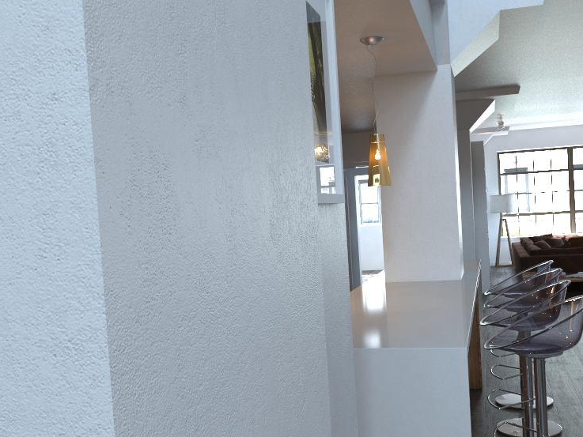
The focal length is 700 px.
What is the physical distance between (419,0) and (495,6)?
146cm

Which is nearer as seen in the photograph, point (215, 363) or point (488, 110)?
point (215, 363)

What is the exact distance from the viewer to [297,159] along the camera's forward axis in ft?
3.07

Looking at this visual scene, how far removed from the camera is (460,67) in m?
5.92

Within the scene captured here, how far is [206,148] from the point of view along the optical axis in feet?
2.08

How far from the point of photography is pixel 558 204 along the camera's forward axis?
15.6m

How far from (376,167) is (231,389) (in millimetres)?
3710

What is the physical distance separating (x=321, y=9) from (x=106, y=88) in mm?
1146

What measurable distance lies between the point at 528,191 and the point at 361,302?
1233cm

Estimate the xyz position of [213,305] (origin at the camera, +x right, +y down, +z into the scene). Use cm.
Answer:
(-7, 8, 63)

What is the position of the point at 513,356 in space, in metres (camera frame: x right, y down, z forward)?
(2.09, 1.29, 6.49)

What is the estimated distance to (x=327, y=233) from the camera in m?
1.53

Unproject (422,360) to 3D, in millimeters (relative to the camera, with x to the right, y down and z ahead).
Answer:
(555, 605, 2950)

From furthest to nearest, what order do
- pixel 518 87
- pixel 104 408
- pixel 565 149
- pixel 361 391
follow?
pixel 565 149 > pixel 518 87 > pixel 361 391 > pixel 104 408

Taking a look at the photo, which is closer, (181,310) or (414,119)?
(181,310)

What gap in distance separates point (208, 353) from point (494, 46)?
6.50 metres

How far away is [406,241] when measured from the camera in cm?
557

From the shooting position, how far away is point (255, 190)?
30.1 inches

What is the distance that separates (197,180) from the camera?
61 cm

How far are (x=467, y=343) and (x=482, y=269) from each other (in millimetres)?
8363

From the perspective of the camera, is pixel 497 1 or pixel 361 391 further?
pixel 497 1

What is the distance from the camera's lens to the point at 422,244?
18.2 feet

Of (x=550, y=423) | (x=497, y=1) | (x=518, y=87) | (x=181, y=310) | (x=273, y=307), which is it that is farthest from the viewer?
(x=518, y=87)
